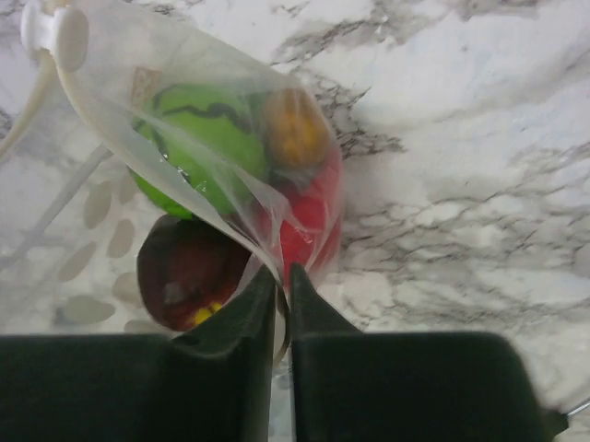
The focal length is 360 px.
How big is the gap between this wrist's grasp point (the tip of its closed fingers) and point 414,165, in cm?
17.6

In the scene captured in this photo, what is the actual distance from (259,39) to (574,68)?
0.783ft

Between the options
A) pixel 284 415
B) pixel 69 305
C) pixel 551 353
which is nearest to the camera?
pixel 551 353

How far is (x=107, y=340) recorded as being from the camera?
0.034 m

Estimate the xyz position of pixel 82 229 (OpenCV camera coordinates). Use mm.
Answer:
(-255, 8, 426)

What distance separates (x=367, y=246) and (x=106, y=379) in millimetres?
280

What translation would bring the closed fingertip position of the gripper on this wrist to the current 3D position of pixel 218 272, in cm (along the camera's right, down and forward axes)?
(-4.3, 1.1, 7.6)

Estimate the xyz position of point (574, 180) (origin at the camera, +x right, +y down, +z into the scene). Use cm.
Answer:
(18.9, -2.9, 24.4)

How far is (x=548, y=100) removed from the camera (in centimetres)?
24.5

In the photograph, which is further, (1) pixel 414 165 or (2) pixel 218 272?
(1) pixel 414 165

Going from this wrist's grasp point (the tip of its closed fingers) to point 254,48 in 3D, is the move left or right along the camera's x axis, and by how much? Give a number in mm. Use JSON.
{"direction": "left", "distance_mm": 32}

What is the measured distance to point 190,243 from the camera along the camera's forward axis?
22.9 centimetres

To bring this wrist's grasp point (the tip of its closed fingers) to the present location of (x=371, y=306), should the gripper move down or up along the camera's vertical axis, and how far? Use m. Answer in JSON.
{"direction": "down", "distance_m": 0.051}

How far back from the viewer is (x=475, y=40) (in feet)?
0.842

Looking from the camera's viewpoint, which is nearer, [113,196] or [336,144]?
[336,144]

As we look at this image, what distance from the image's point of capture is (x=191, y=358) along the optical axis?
0.042m

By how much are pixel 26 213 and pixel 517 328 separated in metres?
0.554

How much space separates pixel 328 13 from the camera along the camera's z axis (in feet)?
0.958

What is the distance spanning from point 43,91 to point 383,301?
45.0 centimetres

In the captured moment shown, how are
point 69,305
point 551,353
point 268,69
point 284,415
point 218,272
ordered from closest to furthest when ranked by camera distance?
point 218,272
point 551,353
point 268,69
point 284,415
point 69,305

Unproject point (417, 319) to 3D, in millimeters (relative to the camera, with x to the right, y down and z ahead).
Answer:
(97, 78, 293)

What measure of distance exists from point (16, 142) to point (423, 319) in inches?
20.36

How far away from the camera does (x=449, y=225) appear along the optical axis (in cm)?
27.6

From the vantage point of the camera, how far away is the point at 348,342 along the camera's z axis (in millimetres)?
34

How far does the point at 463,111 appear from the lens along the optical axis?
26.4 cm

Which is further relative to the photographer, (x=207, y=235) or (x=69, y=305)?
(x=69, y=305)

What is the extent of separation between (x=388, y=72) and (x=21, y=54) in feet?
1.428
